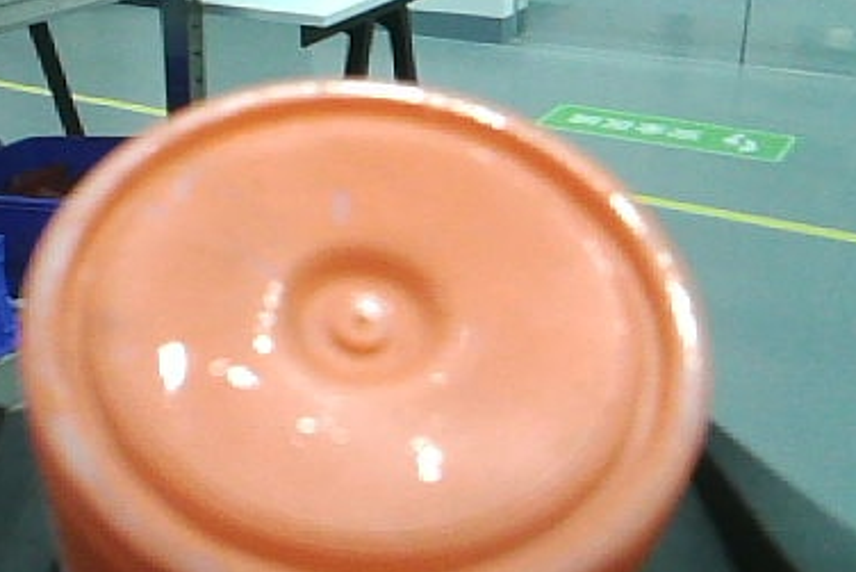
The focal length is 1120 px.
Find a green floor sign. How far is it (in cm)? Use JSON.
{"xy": [777, 144], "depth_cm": 345.4}
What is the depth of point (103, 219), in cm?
8.5
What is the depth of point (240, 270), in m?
0.083
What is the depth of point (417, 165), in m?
0.088
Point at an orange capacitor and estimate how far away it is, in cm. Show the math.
Location: (367, 354)
Edges: (30, 417), (704, 417)
Span in the image = 704 - 30 = 674 px
Actual span ~ 4.6 cm
Distance from the camera = focal length * actual span / span in the image = 1120 * 4.6 / 674 = 7.6 cm
